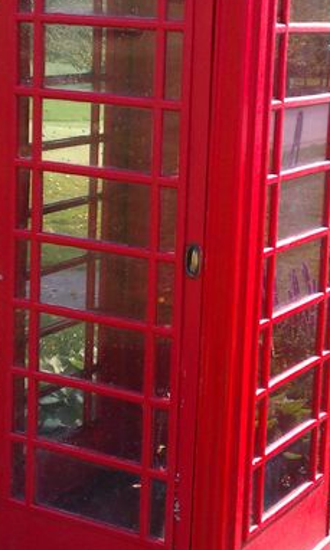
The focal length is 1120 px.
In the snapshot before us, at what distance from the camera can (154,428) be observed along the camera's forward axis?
12.4ft

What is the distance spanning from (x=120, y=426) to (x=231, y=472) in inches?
17.4

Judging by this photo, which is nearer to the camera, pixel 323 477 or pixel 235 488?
pixel 235 488

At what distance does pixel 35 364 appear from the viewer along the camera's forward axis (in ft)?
12.9

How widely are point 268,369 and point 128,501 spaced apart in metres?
0.66

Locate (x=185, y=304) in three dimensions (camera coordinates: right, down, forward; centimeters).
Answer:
(6, 9, 358)

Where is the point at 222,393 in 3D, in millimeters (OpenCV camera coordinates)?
(183, 377, 3590)

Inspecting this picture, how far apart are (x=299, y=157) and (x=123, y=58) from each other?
2.31ft

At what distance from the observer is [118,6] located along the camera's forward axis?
141 inches

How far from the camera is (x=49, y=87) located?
3689 millimetres

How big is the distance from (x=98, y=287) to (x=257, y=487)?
88cm

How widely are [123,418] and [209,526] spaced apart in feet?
1.54

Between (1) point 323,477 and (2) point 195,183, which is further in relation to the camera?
(1) point 323,477

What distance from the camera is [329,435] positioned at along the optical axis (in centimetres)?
440

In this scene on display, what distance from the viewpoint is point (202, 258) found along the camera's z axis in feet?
11.5

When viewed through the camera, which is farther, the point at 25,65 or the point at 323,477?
the point at 323,477

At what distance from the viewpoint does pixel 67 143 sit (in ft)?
12.3

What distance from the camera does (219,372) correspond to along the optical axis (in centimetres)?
358

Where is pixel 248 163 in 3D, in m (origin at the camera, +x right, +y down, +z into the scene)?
(0.26, -0.34, 3.45)

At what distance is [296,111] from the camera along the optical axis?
3.77m

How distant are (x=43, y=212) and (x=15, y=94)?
0.41 metres
